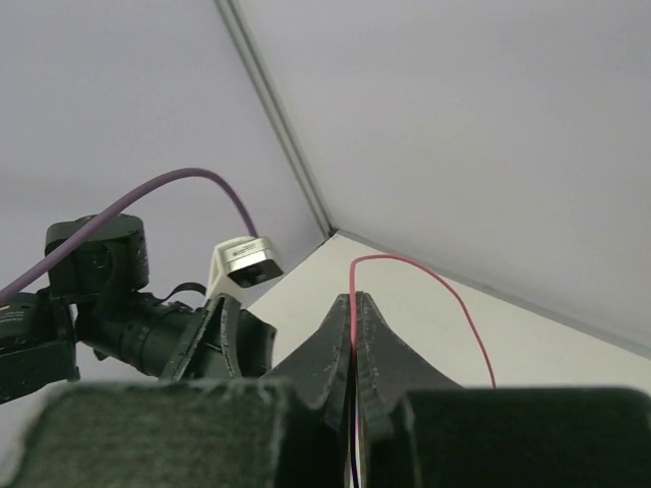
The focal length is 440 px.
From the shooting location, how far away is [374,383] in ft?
0.23

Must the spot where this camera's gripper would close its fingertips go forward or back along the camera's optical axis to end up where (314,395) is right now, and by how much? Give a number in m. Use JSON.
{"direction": "back", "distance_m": 0.082}

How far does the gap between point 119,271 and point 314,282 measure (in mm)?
543

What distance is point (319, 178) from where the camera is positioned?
916 mm

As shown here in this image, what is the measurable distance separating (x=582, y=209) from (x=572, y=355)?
0.665 feet

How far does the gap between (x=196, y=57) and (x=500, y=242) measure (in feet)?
1.88

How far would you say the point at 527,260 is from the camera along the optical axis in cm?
60.6

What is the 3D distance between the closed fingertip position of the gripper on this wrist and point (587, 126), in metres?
0.40

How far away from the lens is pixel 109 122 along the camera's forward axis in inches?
27.47

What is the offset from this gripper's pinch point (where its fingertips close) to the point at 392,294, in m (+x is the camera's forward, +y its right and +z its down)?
(0.619, 0.108, 0.070)

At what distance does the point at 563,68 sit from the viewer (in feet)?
1.32

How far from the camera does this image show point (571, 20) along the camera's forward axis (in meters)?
0.37

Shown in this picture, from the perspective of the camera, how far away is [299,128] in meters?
0.85

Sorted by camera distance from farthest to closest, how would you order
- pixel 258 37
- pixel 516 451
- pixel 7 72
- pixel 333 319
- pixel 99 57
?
pixel 258 37 > pixel 99 57 > pixel 7 72 > pixel 333 319 > pixel 516 451

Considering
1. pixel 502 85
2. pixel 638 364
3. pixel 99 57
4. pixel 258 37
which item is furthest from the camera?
pixel 258 37

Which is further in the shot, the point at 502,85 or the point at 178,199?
the point at 178,199

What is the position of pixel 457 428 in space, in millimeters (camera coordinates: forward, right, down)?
(30, 9, 13)

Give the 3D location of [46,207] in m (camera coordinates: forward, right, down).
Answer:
(0.680, -0.412, -0.053)

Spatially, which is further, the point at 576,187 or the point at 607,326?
the point at 607,326

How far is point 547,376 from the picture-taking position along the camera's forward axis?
54.5cm

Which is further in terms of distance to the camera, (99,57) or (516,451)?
(99,57)

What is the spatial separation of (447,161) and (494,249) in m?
0.16

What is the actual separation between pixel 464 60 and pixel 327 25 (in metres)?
0.22

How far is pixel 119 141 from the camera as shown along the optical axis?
71.4 cm

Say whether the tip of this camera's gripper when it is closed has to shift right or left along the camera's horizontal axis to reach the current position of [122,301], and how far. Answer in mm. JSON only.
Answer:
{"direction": "left", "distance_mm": 172}

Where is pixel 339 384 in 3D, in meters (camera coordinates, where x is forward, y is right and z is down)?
(0.074, 0.002, 0.024)

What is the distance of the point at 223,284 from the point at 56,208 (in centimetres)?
45.7
